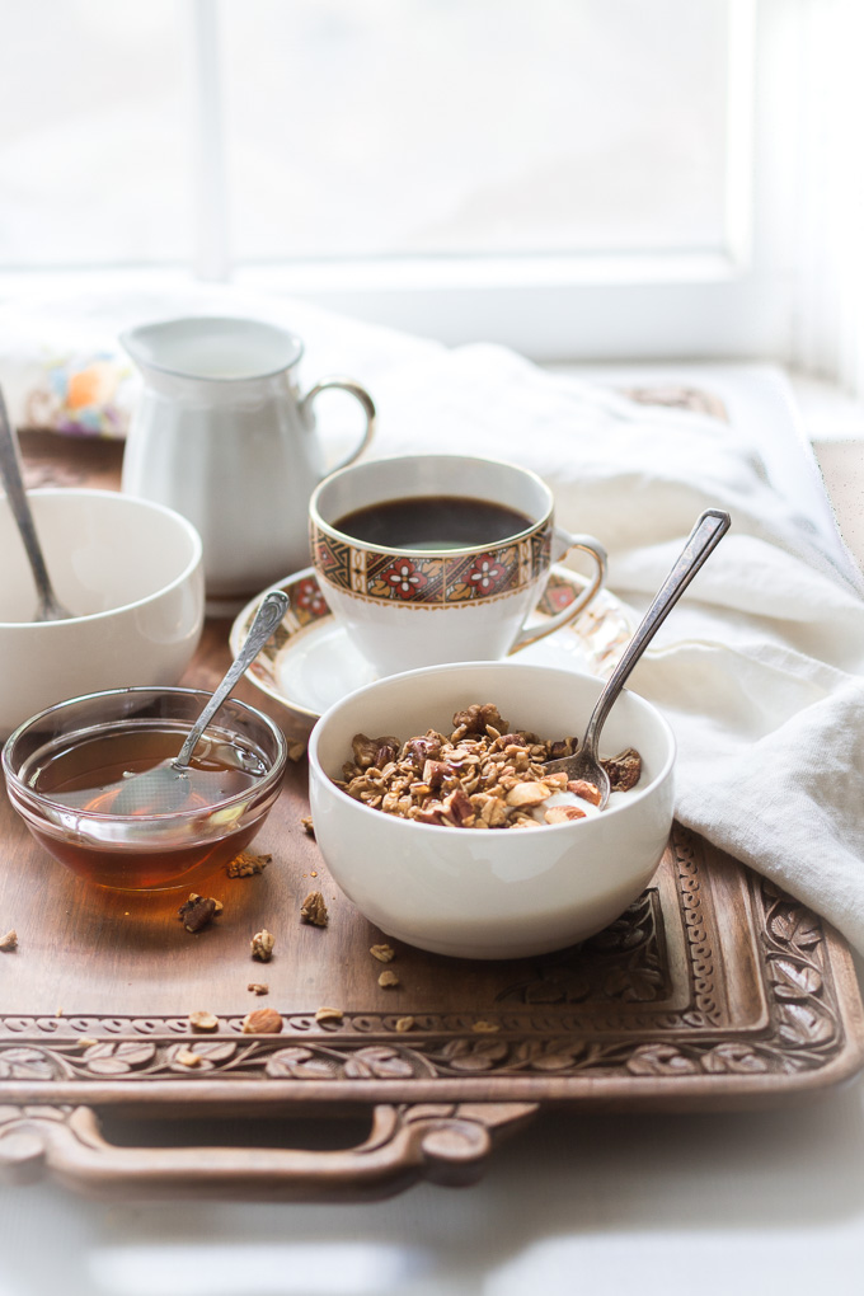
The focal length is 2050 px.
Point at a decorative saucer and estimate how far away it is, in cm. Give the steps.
Position in the image: (338, 663)
Endpoints: (234, 652), (634, 625)
Span in the image = sqrt((634 - 234)**2 + (652 - 625)**2) = 401 px
Real span ~ 16.2 cm
Distance = focal length * real span / span in the image = 2050 * 16.2 / 401 = 82.8 cm
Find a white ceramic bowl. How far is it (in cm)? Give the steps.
Position in the image: (491, 862)
Endpoints: (313, 813), (670, 826)
Span in the image = sqrt((670 - 313)**2 + (826 - 813)**2) = 357 px
Real span ~ 11.3 cm
Distance = focal length * real span / span in the image = 2050 * 11.3 / 357 = 64.9 cm
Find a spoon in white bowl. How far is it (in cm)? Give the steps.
Position in the image: (638, 646)
Endpoints: (573, 778), (718, 508)
Span in the image = sqrt((718 - 573)**2 + (778 - 508)**2) = 306 px
Real span ~ 10.5 cm
Distance = focal length * real span / span in the image = 2050 * 10.5 / 306 = 70.3 cm
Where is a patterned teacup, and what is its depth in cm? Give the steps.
Position in the image: (440, 559)
Endpoints: (313, 545), (602, 574)
Span in the image = sqrt((602 - 313)**2 + (574 - 545)**2) = 290 px
Real span ~ 11.1 cm
Distance = focal length * real span / span in the image = 2050 * 11.1 / 290 = 78.5 cm
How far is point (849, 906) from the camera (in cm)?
67.5
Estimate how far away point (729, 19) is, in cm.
115.8
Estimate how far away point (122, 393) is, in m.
0.99
